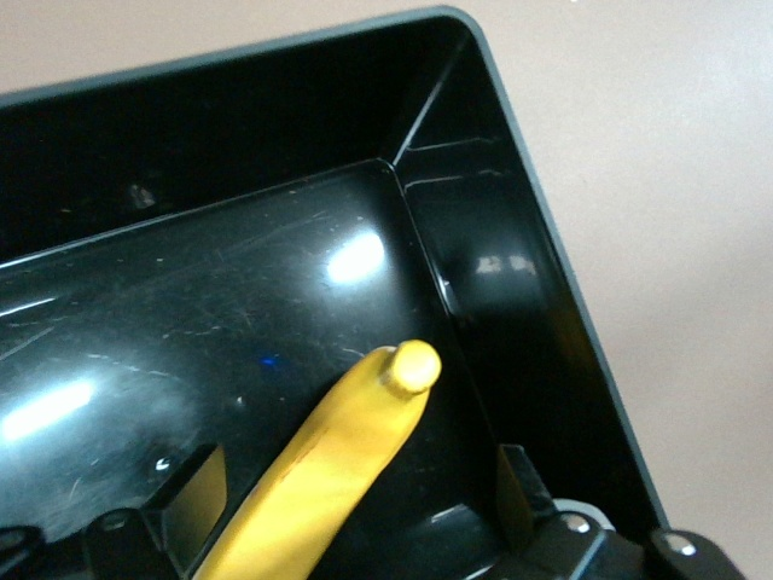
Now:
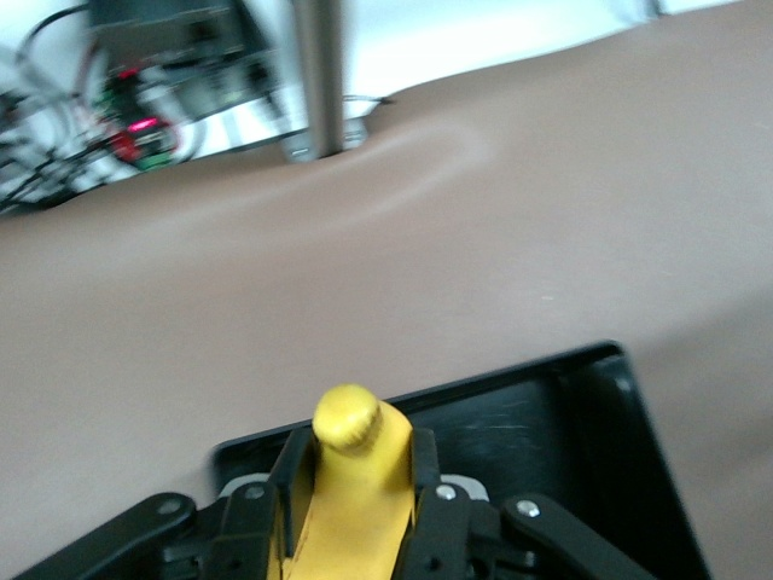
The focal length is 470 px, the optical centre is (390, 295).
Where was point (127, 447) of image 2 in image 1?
out of view
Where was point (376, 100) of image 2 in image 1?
out of view
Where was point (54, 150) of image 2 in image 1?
out of view
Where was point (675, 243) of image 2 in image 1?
out of view
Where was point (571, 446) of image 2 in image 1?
[420, 292]
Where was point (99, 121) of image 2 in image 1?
out of view
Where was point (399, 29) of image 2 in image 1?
out of view
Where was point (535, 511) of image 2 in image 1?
on the gripper
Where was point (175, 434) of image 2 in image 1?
out of view
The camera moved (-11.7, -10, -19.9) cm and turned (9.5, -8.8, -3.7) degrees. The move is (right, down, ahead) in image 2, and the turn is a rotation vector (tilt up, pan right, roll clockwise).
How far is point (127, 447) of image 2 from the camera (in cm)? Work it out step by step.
Match in image 1: out of view, so can't triangulate
Depth ≈ 40.4 cm
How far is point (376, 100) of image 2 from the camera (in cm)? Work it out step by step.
Match in image 1: out of view, so can't triangulate
Depth ≈ 51.7 cm
